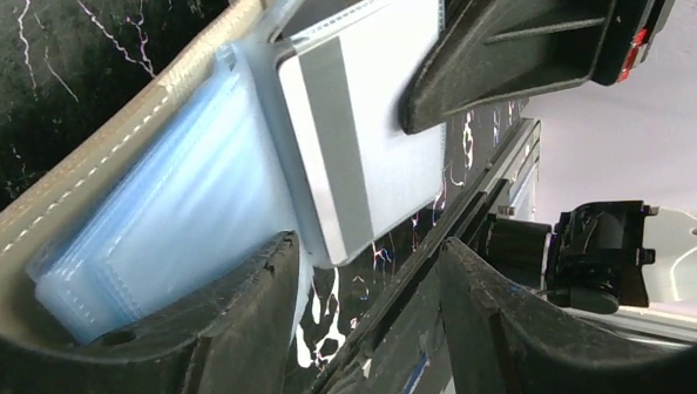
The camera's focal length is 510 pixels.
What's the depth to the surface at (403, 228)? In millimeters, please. 320 millimeters
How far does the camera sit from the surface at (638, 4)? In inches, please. 6.4 inches
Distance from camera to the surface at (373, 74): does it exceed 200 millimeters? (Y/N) N
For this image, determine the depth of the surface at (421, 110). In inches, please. 6.0 inches
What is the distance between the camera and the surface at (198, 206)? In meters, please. 0.117 meters
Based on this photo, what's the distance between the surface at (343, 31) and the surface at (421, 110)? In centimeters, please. 4.0 centimeters
